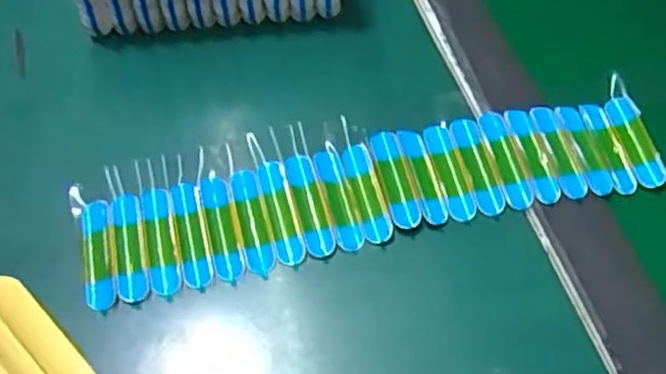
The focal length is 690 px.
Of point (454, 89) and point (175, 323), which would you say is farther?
point (454, 89)

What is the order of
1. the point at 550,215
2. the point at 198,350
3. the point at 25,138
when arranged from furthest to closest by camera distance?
the point at 25,138 > the point at 550,215 > the point at 198,350

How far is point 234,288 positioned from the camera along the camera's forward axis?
0.34 meters

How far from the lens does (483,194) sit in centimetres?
36.3

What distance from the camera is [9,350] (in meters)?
0.27

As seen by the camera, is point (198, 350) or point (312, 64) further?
point (312, 64)

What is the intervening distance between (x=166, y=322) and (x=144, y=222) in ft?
0.19

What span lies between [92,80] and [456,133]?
0.717 feet

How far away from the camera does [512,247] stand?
0.35 m

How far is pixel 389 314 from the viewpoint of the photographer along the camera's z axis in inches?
13.04

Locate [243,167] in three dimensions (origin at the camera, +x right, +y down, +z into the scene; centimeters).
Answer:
(-4.8, -0.9, 38.2)

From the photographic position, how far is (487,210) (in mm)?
359

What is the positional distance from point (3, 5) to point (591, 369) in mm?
414

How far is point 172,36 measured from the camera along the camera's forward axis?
1.455ft

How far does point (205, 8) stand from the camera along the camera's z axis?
1.423ft

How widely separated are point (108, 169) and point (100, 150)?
0.053 feet

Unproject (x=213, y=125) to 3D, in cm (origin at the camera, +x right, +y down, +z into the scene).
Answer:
(-6.7, -3.4, 40.3)

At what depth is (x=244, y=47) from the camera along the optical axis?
0.44 meters

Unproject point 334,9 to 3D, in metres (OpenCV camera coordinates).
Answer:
(0.002, -0.109, 0.443)

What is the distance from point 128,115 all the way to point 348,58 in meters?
0.13

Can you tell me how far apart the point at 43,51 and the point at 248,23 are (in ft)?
0.41

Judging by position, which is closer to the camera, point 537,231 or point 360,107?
point 537,231

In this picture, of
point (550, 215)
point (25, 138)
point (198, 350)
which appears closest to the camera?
point (198, 350)
